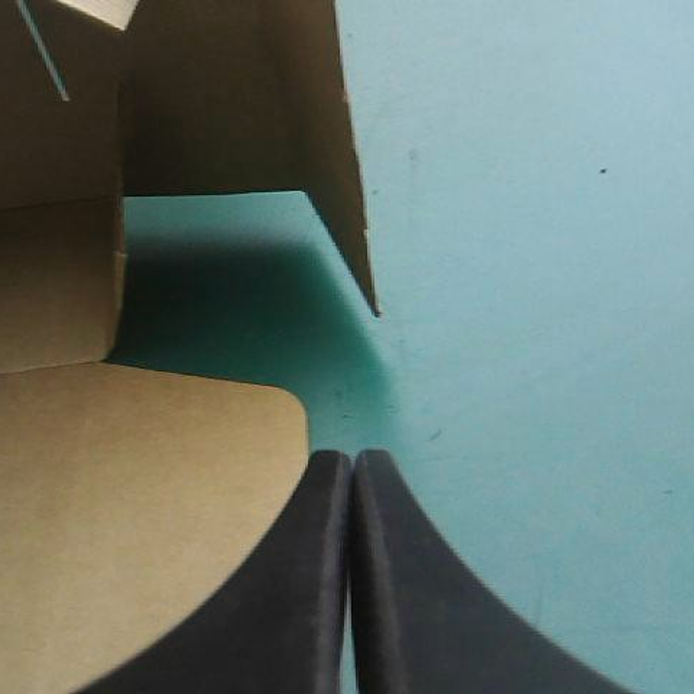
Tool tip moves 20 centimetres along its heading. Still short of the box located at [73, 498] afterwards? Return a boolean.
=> false
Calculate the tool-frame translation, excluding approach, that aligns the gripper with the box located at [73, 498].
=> left by 10.8 centimetres; down by 9.4 centimetres
